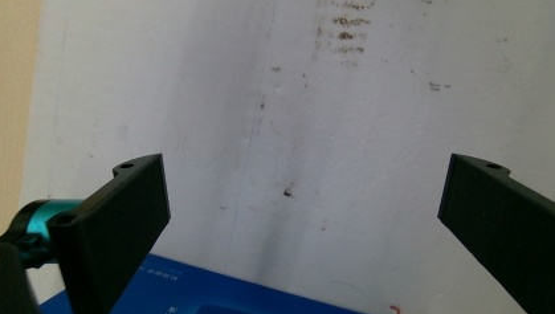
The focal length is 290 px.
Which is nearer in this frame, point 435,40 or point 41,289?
point 435,40

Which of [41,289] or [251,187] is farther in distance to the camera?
[41,289]

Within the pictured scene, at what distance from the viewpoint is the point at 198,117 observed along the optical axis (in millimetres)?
245

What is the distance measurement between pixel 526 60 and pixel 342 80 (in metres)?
0.14

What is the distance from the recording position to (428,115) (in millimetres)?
227

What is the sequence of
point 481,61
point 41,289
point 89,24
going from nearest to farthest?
point 481,61, point 89,24, point 41,289

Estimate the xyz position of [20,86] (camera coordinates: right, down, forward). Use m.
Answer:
(-0.232, -0.063, 0.259)

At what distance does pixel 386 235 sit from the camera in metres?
0.24

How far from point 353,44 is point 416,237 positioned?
0.544ft

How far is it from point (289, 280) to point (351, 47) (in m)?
0.20

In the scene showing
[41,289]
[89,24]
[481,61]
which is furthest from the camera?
[41,289]

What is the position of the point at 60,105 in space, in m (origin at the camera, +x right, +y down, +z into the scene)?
(-0.195, -0.046, 0.256)

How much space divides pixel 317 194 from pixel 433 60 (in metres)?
0.14

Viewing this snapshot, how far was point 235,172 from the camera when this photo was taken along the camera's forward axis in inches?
9.67

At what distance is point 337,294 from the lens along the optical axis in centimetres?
24.7

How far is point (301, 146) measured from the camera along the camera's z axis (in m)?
0.24

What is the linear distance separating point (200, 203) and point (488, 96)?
9.81 inches

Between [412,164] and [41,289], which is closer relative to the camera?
[412,164]

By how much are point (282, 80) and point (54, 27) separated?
206 millimetres

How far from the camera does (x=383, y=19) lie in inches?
8.82

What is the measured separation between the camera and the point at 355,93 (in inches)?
9.08

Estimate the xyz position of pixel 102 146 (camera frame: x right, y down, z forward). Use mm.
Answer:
(-156, -9, 255)

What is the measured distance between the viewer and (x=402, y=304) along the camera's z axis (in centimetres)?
24.2
